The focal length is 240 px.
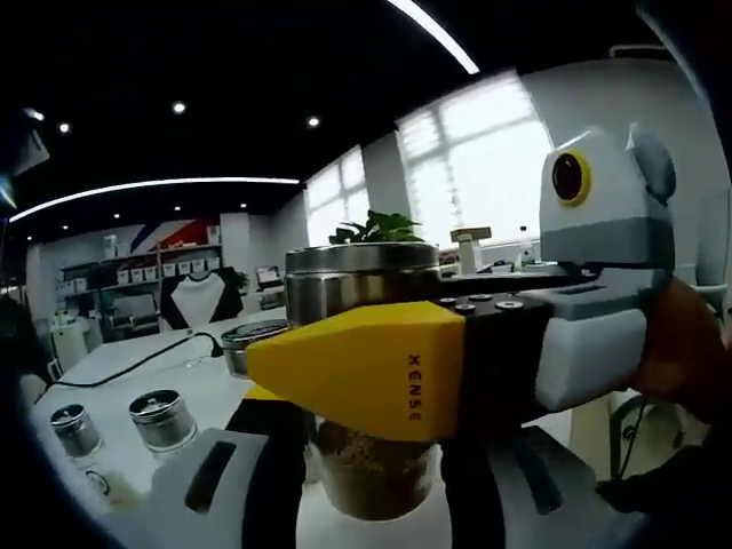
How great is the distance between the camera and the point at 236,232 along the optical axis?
4.550m

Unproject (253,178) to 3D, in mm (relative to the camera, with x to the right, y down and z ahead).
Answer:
(-1907, -1478, 3269)

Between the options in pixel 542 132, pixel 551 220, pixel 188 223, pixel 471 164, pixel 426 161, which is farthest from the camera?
pixel 188 223

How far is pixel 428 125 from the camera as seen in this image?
237.5cm

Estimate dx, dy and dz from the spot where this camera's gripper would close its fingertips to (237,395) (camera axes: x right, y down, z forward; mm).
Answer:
(-189, 122, 141)

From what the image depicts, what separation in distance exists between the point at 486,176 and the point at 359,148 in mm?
1912

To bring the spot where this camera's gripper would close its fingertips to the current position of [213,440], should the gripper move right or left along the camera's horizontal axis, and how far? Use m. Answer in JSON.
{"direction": "left", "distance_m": 0.049}

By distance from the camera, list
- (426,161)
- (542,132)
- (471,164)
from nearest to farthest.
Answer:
(542,132)
(471,164)
(426,161)

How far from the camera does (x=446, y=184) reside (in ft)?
7.795

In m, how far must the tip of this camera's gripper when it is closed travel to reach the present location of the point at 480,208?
2.391

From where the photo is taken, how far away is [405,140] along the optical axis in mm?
2634

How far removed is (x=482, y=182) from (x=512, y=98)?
1.010 metres

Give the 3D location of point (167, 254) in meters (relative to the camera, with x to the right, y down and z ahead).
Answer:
(-4.097, -0.351, 3.464)

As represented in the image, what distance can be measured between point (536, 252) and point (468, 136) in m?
1.359

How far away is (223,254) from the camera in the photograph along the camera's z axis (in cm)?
426.7

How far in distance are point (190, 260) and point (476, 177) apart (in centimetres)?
500.4

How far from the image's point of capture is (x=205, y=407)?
0.722 feet

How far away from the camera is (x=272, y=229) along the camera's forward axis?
203.93 inches

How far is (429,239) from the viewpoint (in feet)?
8.590

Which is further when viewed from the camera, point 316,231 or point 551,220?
point 316,231

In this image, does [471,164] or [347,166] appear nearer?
[471,164]

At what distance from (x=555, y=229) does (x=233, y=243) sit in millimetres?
5377

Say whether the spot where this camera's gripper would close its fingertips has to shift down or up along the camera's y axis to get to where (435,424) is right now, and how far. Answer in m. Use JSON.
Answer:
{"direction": "up", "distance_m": 0.020}

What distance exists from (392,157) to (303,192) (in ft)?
7.444

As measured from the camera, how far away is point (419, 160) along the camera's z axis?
8.401 feet

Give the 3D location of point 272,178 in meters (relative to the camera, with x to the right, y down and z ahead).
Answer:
(-1.660, -1.535, 3.505)

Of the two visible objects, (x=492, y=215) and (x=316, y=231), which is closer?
(x=492, y=215)
